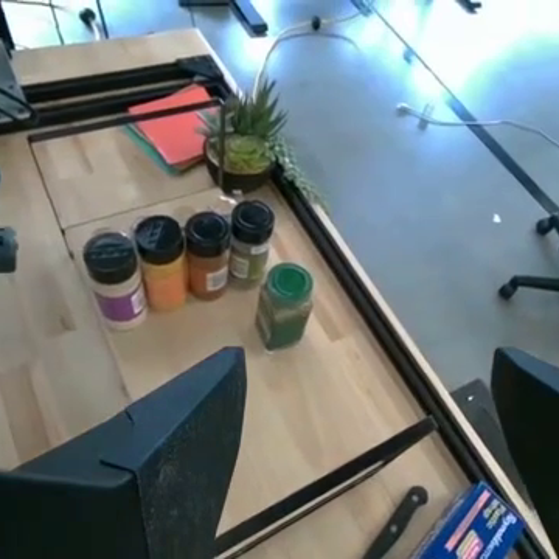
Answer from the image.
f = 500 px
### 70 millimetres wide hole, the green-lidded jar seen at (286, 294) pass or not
yes

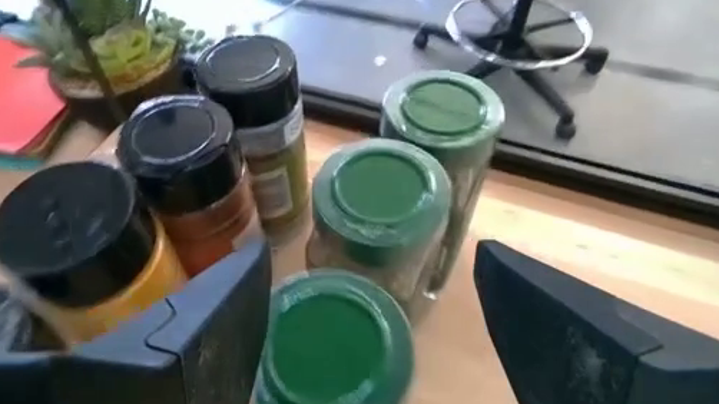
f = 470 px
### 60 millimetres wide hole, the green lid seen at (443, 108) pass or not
yes

